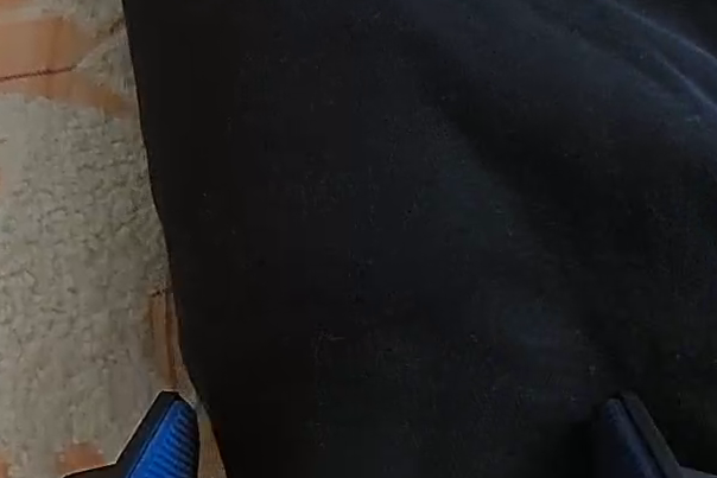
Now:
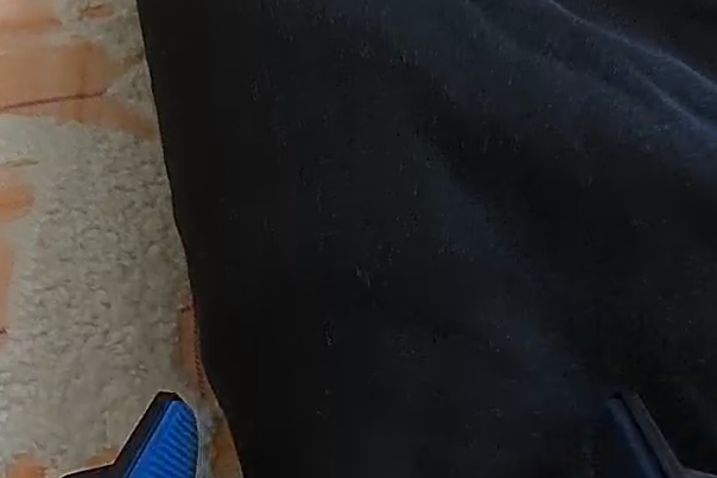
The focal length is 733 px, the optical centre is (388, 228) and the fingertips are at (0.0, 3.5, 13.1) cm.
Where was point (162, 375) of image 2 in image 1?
[132, 365]
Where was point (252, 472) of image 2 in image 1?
[235, 471]
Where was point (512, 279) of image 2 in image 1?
[525, 272]
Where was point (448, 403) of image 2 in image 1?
[436, 398]
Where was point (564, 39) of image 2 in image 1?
[586, 16]
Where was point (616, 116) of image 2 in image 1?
[644, 104]
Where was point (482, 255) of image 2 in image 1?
[496, 245]
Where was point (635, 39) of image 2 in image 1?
[659, 22]
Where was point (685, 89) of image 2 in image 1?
[710, 79]
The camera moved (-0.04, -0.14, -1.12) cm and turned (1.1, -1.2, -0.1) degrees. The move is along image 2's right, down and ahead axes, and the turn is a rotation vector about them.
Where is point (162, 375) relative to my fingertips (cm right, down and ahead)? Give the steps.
Match in image 1: (132, 365)
Lens distortion: too large to triangulate
Depth: about 16.9 cm
Right of the camera: about -5.5 cm
Down from the camera: about 3.6 cm
From the fingertips = (right, down, depth) - fingertips = (-5.5, 3.6, 16.9) - (0.0, 3.5, 13.1) = (-5.5, 0.1, 3.8) cm
Between the fingers? no
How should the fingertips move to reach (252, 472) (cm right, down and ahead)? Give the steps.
Match in image 1: (235, 471)
Lens distortion: too large to triangulate
Depth: about 12.4 cm
Right of the camera: about -2.4 cm
Down from the camera: about 4.4 cm
From the fingertips = (right, down, depth) - fingertips = (-2.4, 4.4, 12.4) - (0.0, 3.5, 13.1) = (-2.4, 0.9, -0.7) cm
Between the fingers? maybe
